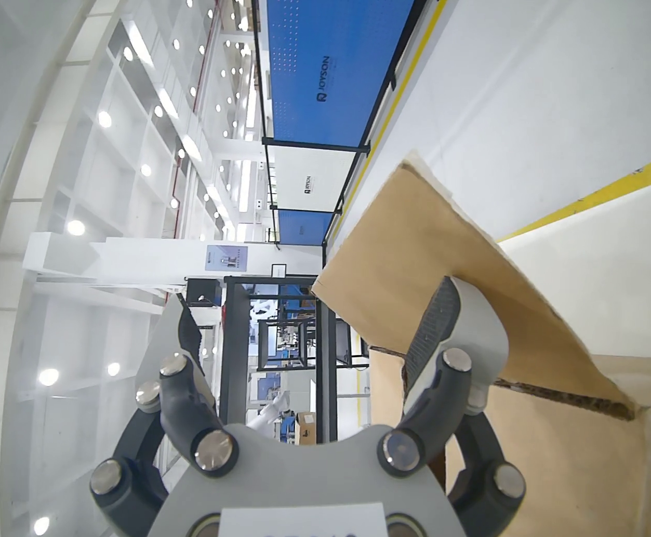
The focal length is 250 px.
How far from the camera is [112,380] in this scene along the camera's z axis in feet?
11.96

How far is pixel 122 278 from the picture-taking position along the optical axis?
9.980 ft

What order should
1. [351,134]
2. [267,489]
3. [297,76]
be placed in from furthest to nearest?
[351,134] > [297,76] > [267,489]

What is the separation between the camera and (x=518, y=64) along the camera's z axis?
91.6 centimetres

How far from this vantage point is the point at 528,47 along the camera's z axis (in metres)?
0.86

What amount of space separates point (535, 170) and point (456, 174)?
467 millimetres

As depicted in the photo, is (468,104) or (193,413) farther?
(468,104)

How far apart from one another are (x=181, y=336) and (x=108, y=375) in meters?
5.04

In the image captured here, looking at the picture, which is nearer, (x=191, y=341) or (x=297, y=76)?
(x=191, y=341)

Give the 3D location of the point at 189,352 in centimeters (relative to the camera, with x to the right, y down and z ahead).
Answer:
(-4.6, 2.9, 8.3)

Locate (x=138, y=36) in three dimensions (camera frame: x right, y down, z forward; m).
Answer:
(-2.762, -3.447, 3.300)

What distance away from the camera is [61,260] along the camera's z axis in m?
2.65

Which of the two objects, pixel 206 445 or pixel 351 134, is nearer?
pixel 206 445

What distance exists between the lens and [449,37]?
134.1 centimetres

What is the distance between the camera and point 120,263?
10.018ft

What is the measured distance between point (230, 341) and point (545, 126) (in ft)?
4.20

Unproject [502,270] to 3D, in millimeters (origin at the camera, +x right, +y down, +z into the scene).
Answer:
(62, 1, 88)

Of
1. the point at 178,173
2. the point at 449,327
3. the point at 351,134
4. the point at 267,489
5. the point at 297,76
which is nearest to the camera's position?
the point at 267,489

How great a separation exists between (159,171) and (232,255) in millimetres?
2806

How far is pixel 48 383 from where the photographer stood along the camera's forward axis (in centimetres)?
271.5

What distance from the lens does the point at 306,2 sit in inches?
55.91

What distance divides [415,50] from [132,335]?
5.35m

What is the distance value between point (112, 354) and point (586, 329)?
201.73 inches
